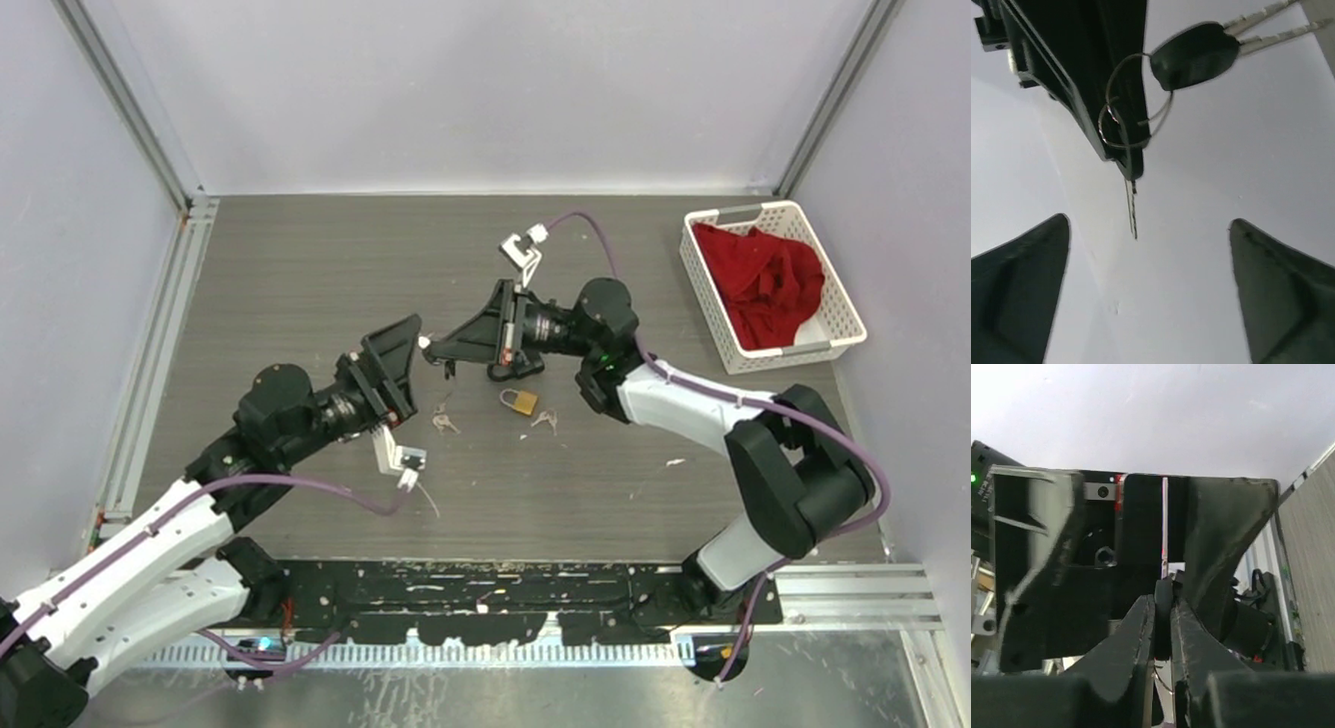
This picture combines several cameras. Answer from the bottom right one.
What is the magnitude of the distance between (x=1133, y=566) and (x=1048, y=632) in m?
0.056

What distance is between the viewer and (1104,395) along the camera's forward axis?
67.2 cm

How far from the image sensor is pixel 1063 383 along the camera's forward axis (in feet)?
2.181

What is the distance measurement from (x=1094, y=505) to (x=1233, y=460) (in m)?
0.543

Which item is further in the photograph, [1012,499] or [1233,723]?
[1012,499]

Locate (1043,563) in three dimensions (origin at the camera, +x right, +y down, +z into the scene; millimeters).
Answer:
(-43, 7, 166)

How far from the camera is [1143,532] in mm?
230

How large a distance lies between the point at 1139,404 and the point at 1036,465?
22.7 cm

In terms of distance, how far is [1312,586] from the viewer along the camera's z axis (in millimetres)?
508

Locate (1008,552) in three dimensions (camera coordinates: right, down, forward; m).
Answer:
(-0.067, 0.003, 0.196)

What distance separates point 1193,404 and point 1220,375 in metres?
0.061

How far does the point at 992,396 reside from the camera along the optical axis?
0.688 meters

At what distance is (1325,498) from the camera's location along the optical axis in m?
0.565

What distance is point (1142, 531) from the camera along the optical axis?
230mm

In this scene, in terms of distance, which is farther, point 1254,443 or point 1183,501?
point 1254,443

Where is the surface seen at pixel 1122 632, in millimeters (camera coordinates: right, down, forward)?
(-8, 22, 105)

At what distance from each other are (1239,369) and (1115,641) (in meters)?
0.617

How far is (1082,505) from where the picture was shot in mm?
139

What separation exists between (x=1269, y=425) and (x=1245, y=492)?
0.554m

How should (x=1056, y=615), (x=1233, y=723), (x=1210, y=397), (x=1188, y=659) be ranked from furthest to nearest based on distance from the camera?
(x=1210, y=397) > (x=1056, y=615) > (x=1188, y=659) > (x=1233, y=723)

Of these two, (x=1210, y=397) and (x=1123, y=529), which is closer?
(x=1123, y=529)

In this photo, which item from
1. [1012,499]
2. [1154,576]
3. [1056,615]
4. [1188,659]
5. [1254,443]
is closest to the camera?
[1188,659]

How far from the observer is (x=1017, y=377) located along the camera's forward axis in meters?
0.663
